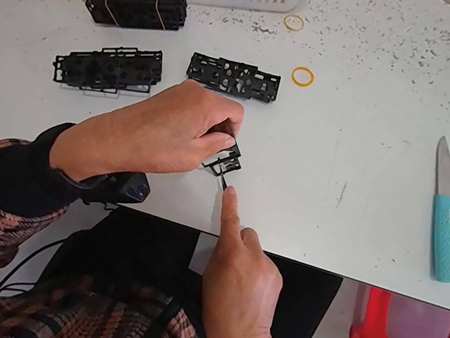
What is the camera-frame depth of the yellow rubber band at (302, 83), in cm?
37.9
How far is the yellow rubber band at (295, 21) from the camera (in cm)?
40.9
